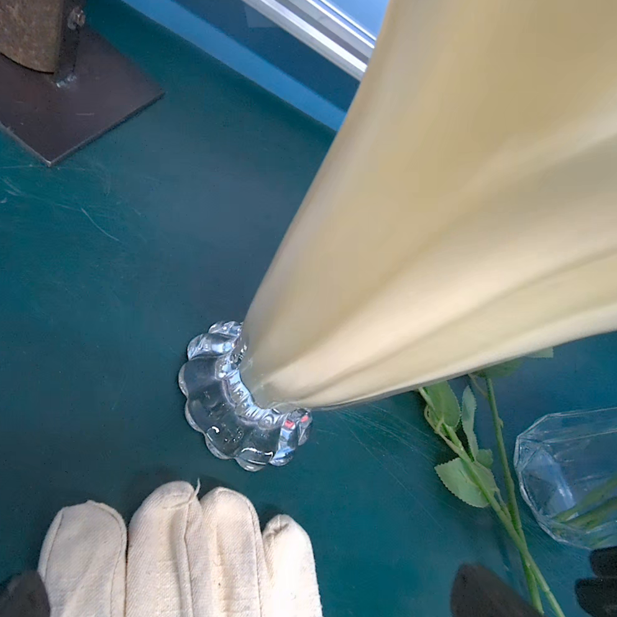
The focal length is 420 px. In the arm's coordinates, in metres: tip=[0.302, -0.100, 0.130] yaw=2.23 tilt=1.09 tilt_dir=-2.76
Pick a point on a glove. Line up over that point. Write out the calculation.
Glove: at (203, 605)
Where the gripper would land: (132, 586)
Error right in the picture ≈ 0.031 m
Error up in the picture ≈ -0.007 m
Picture right, in the arm's axes = (cos(yaw), sin(yaw)) = (cos(2.23), sin(2.23)) = (-0.612, 0.790)
Picture up, in the arm's axes = (-sin(yaw), cos(yaw)) = (-0.790, -0.612)
Move = error right × picture right + error up × picture up = 0.031 × (-0.612, 0.790) + (-0.007) × (-0.790, -0.612) = (-0.013, 0.029) m
Target = tip + move = (0.302, -0.100) + (-0.013, 0.029) = (0.289, -0.071) m
Distance to move = √((-0.013)² + 0.029²) = 0.032 m
Lined up before moving (within 0.02 m)? 0.032 ≥ 0.02, so no
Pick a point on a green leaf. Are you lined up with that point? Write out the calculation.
Green leaf: at (452, 473)
Where the gripper would land: (132, 586)
Error right in the picture ≈ 0.221 m
Error up in the picture ≈ 0.069 m
Picture right, in the arm's axes = (cos(yaw), sin(yaw)) = (cos(2.23), sin(2.23)) = (-0.612, 0.790)
Picture up, in the arm's axes = (-sin(yaw), cos(yaw)) = (-0.790, -0.612)
Move = error right × picture right + error up × picture up = 0.221 × (-0.612, 0.790) + 0.069 × (-0.790, -0.612) = (-0.190, 0.132) m
Target = tip + move = (0.302, -0.100) + (-0.190, 0.132) = (0.112, 0.032) m
Distance to move = √((-0.190)² + 0.132²) = 0.231 m
Lined up (within 0.02 m)? 0.231 ≥ 0.02, so no
